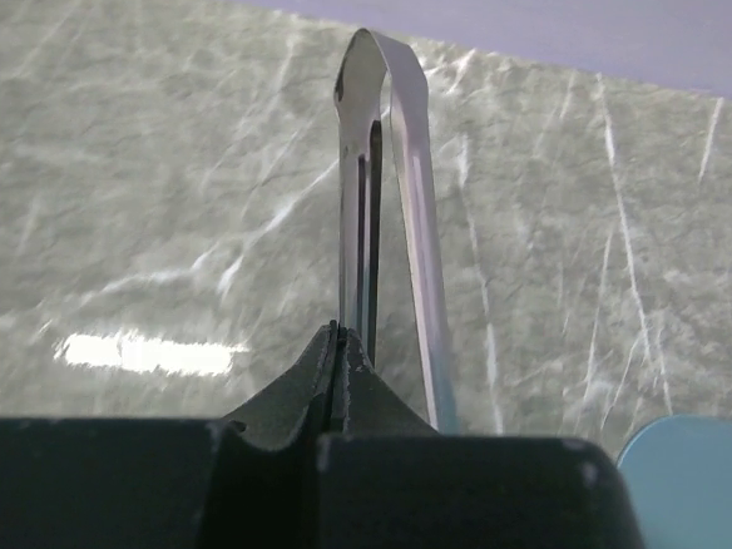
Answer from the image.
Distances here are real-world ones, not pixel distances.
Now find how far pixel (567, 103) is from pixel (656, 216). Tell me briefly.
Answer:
~0.089 m
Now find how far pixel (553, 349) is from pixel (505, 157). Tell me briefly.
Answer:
~0.113 m
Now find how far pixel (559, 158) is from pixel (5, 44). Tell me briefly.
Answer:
~0.303 m
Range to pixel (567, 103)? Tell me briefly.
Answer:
About 0.303 m.
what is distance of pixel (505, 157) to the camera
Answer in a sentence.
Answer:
Its depth is about 0.287 m.
